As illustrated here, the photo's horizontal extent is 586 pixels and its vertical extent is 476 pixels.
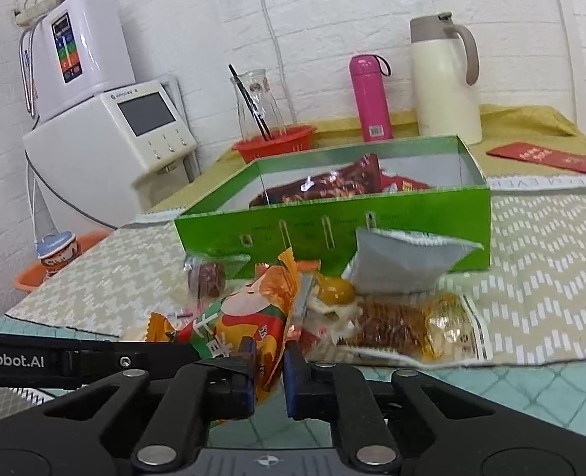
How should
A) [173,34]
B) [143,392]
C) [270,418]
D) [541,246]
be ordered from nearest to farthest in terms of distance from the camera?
[143,392], [270,418], [541,246], [173,34]

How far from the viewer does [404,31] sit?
700 mm

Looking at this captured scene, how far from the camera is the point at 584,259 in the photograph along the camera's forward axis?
0.249 m

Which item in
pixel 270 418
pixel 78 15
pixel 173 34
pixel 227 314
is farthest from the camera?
pixel 173 34

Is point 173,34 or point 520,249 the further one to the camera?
point 173,34

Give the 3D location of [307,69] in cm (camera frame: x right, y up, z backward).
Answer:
(3.7, 39.2, -81.1)

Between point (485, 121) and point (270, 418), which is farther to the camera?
point (485, 121)

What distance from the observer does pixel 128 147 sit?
2.523ft

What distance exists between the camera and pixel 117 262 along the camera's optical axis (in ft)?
1.592

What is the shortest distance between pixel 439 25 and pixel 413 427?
2.368 ft

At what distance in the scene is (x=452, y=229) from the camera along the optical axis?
0.270 meters

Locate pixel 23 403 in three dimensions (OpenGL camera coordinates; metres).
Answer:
(-0.229, -0.140, -0.235)

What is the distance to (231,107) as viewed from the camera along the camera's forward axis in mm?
914

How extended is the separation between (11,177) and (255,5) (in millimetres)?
878

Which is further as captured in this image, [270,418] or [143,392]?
[270,418]

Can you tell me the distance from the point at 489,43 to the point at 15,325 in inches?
38.54

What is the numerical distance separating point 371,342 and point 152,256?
34.8 cm

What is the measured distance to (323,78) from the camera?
0.809 m

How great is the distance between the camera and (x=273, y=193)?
39.2cm

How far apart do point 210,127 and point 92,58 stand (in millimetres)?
366

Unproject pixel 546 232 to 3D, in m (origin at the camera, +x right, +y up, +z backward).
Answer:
(0.247, 0.008, -0.303)

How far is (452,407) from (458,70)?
0.696 metres

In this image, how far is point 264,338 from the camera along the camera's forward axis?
0.450ft
